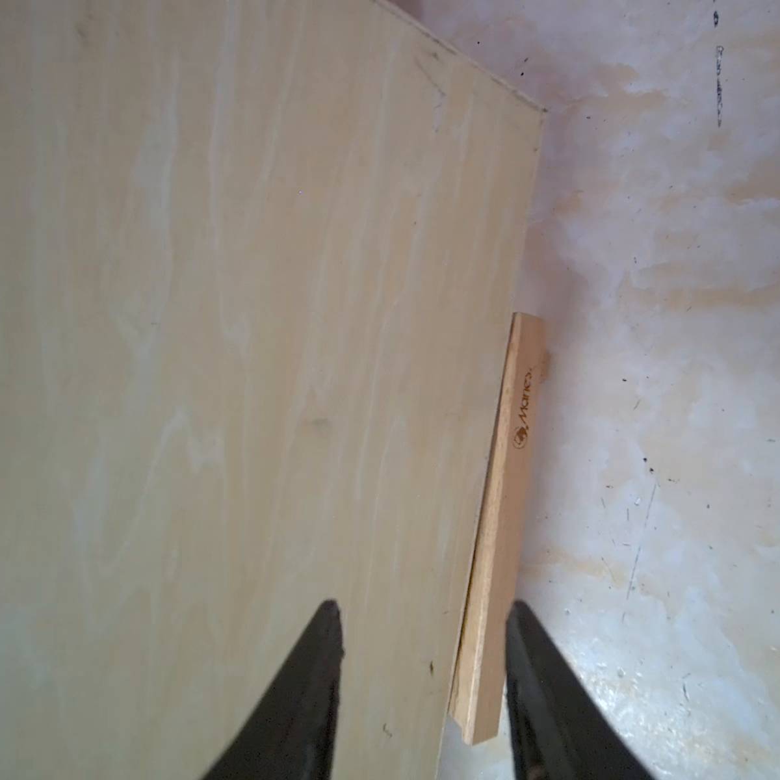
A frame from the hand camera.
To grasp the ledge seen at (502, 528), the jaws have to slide right.
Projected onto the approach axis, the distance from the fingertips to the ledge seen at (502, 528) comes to one hundred five millimetres.
